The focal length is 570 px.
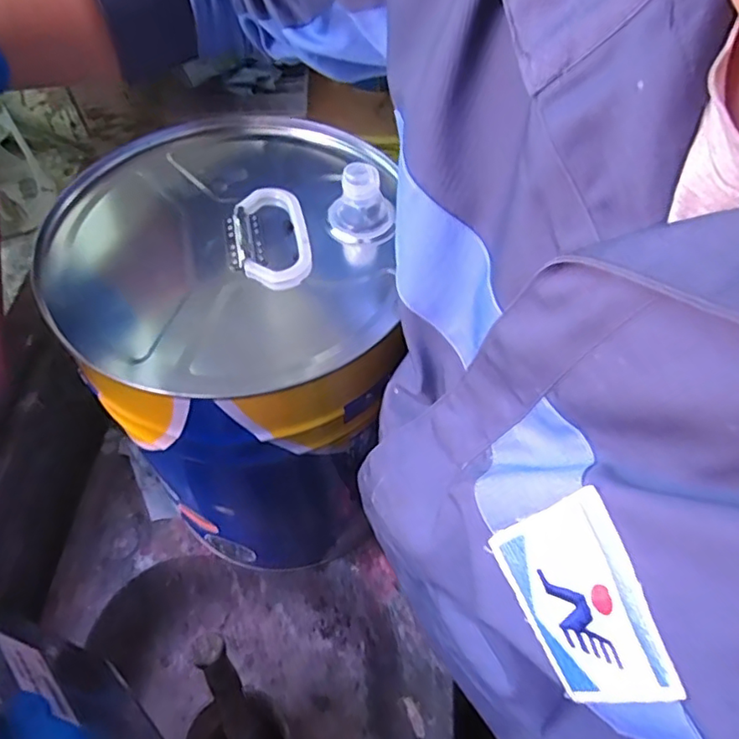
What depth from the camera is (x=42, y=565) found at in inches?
21.89

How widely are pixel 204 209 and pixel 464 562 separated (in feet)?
0.954

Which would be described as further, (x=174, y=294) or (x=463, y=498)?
(x=174, y=294)

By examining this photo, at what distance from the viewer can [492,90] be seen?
234 mm

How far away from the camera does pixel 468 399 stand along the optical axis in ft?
0.903

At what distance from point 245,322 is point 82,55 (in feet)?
0.610

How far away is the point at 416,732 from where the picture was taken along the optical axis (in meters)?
0.505

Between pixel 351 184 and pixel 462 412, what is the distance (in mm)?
173

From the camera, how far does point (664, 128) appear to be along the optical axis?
0.161m

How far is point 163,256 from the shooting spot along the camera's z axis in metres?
0.493

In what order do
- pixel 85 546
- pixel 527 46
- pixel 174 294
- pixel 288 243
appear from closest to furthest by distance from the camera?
pixel 527 46
pixel 288 243
pixel 174 294
pixel 85 546

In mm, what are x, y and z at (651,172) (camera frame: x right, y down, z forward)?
(82, -58, 167)

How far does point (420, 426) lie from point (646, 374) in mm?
142

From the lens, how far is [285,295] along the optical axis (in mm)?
363

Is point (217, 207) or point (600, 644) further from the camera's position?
point (217, 207)

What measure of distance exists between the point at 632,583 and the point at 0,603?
534 millimetres

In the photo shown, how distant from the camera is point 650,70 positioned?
15.7 cm

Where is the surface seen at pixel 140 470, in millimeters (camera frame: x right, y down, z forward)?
(-257, 113, 642)

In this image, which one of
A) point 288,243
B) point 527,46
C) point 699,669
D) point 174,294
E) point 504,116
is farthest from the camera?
point 174,294

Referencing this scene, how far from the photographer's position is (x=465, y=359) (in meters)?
0.290

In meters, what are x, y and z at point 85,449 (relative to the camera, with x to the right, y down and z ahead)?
(-0.313, 0.088, 0.630)

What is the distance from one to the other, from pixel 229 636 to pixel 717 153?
0.667m

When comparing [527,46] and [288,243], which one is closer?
[527,46]
